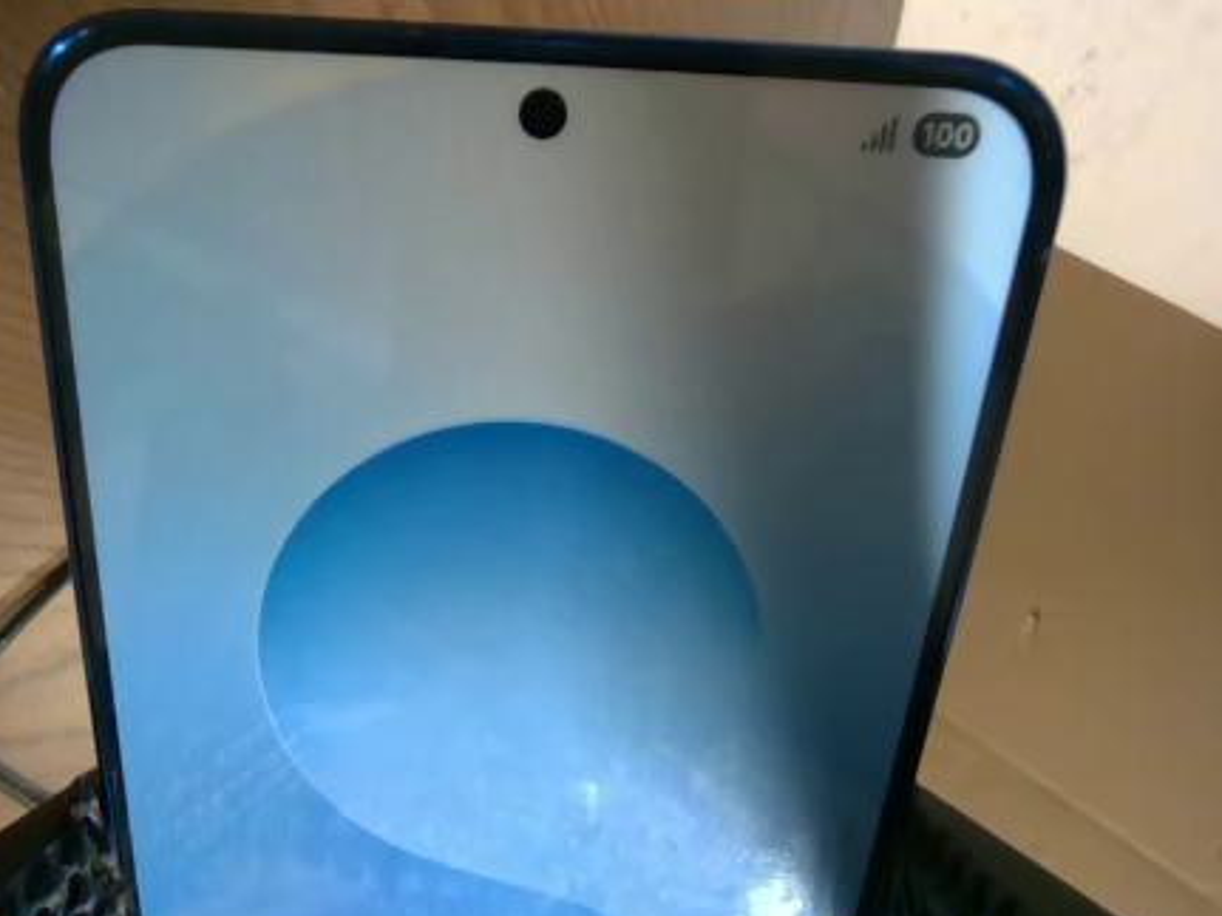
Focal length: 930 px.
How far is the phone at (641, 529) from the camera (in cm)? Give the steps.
True size ≈ 7.5 cm
Edges: (68, 512), (974, 540)
Size in pixels = √((974 − 68)² + (540 − 512)²) = 906 px
Depth = focal length × true size ÷ size in pixels = 930 × 7.5 ÷ 906 = 7.7 cm
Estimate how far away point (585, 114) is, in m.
0.065
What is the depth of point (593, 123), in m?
0.066
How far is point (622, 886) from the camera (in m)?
0.088
